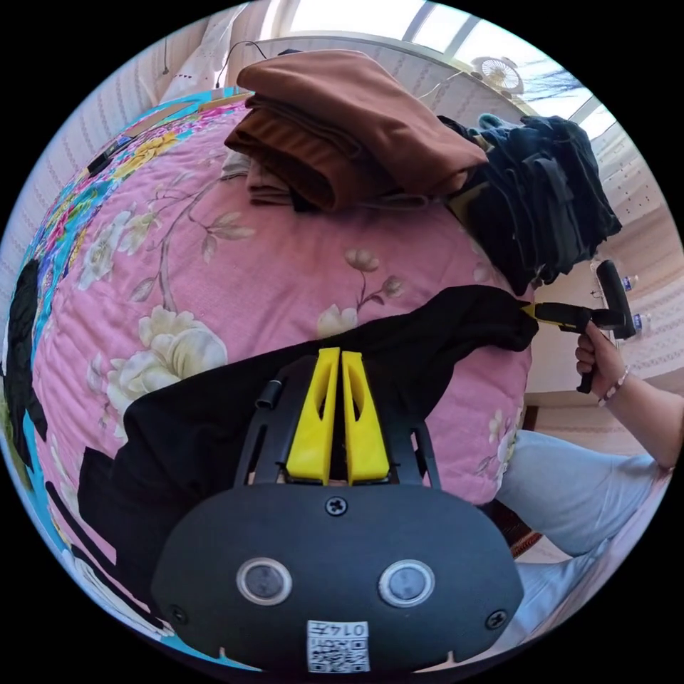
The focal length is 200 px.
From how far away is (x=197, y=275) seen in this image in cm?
18.8

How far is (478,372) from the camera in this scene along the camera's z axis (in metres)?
0.240

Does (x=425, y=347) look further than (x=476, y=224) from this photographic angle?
No

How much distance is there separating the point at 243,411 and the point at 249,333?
0.258 ft

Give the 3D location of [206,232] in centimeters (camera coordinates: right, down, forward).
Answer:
(-17.6, -14.8, 19.3)

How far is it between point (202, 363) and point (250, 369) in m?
0.056

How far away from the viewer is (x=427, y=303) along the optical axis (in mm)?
236

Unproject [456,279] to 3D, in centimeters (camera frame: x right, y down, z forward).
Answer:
(16.5, -10.3, 26.2)

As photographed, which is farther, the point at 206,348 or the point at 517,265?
the point at 517,265

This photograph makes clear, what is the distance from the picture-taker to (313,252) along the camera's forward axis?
224mm

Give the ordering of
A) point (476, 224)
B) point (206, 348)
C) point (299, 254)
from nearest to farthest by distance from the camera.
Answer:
point (206, 348)
point (299, 254)
point (476, 224)

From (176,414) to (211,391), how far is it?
0.049 meters

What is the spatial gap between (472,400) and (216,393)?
30.0cm

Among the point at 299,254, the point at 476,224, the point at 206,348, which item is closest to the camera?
the point at 206,348

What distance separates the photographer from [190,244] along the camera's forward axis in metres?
0.186

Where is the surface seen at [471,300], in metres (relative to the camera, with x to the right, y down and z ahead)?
(0.165, -0.064, 0.229)

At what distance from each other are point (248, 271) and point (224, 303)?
46 mm

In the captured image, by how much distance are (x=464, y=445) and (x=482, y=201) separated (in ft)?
1.275

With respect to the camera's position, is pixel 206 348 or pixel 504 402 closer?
pixel 206 348

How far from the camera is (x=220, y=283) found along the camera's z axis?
0.194 meters

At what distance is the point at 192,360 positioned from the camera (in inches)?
6.81

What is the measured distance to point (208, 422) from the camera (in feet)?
0.518

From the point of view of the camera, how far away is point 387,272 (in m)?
0.237
